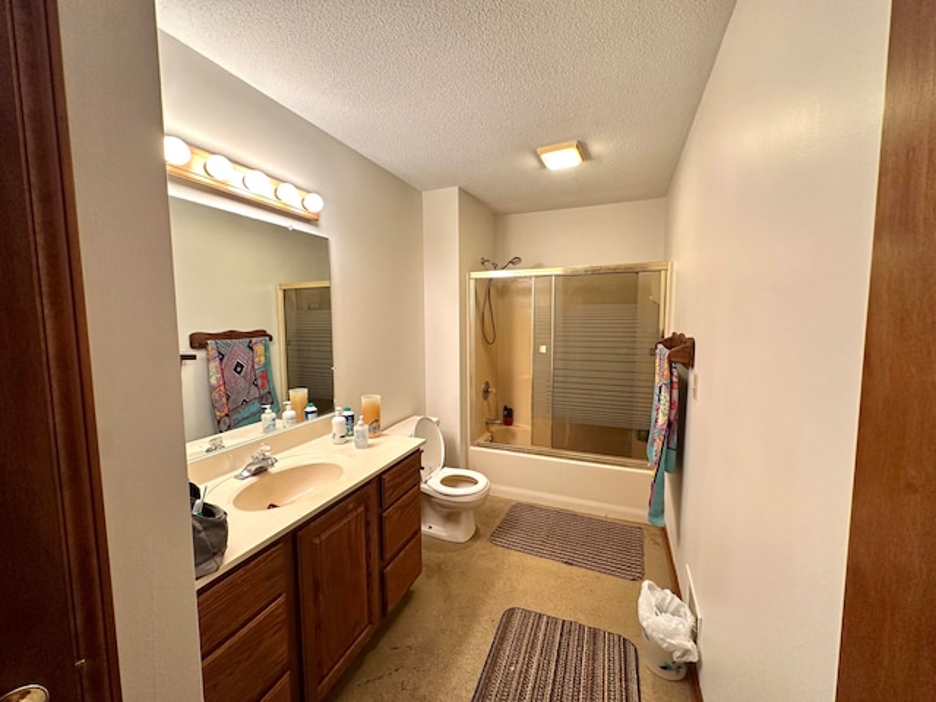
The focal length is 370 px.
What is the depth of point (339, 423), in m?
1.96
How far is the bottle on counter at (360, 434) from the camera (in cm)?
189.1
